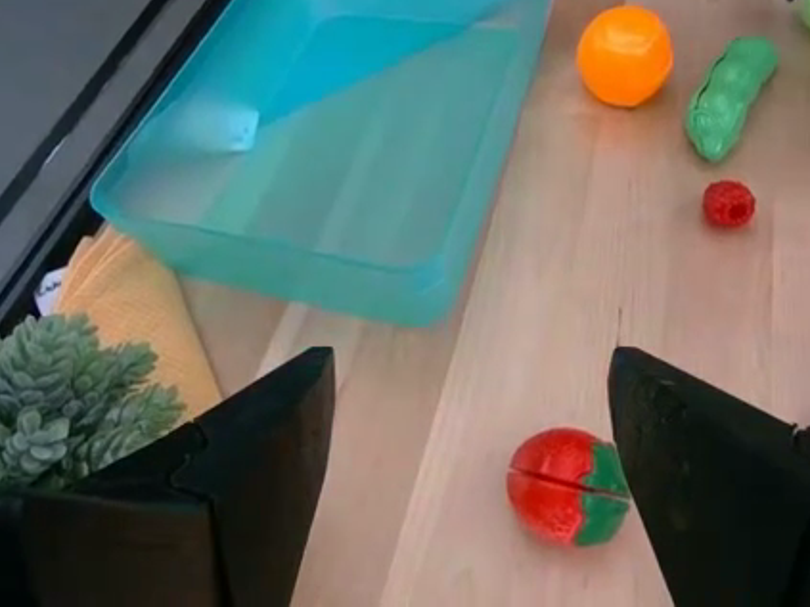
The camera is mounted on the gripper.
Trading the positions of the red-and-green tomato toy and the tupperware, which of them, the tupperware or the red-and-green tomato toy, moves to the right? The tupperware.
If the red-and-green tomato toy tows the tupperware behind it, which way is the pair heading in the image, right or left? Right.
If the photo were rotated 90 degrees clockwise, which would be further left: the red-and-green tomato toy or the tupperware? The red-and-green tomato toy.
To touch the red-and-green tomato toy, would the camera have to travel farther than the tupperware is from it? No.
Applying a synthetic depth-of-field filter focused right near the lens, which would lose more detail, the red-and-green tomato toy or the tupperware? The tupperware.
